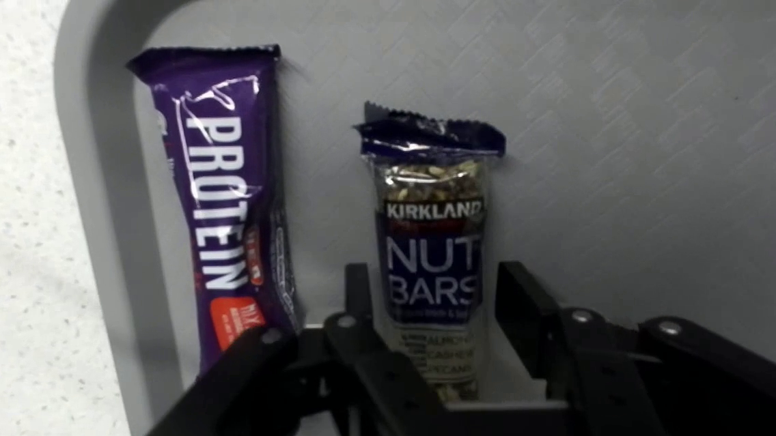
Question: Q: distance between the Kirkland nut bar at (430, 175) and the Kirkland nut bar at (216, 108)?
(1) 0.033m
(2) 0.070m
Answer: 2

